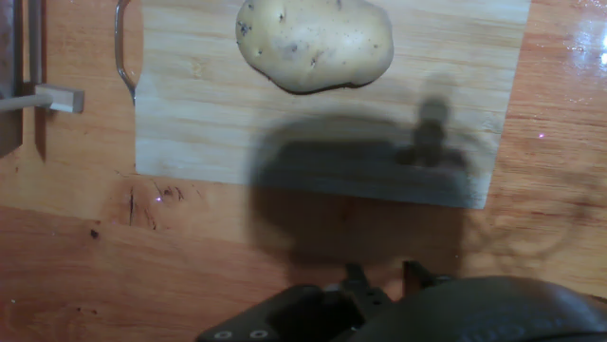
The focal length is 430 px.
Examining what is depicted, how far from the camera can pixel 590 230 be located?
1.391 feet

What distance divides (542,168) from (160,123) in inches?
14.12

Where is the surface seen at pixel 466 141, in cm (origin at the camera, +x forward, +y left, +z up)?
(39.5, -14.4, 2.9)

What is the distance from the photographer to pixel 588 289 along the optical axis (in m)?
0.441

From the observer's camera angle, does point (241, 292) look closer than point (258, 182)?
No

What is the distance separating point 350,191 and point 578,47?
238 mm

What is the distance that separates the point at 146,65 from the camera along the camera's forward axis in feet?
1.238

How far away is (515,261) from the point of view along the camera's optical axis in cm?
43.3

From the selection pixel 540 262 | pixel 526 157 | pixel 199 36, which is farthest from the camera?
pixel 540 262

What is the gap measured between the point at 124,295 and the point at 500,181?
1.296ft

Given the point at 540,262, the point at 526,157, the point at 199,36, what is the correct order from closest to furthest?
the point at 199,36, the point at 526,157, the point at 540,262

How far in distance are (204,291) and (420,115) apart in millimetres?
279

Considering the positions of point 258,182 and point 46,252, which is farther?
point 46,252

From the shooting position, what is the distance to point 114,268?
1.447ft

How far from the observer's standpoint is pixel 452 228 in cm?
42.4

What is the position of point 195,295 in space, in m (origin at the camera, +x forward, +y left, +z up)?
(0.449, 0.119, -0.128)

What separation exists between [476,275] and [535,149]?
13.6 centimetres

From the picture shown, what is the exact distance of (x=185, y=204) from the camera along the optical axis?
42.2 cm

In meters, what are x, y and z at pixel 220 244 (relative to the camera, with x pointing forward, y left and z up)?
(0.432, 0.090, -0.072)

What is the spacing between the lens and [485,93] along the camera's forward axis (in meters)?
0.383

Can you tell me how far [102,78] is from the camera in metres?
0.394

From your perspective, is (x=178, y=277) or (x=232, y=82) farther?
(x=178, y=277)

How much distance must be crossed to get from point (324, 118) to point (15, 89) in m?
0.266
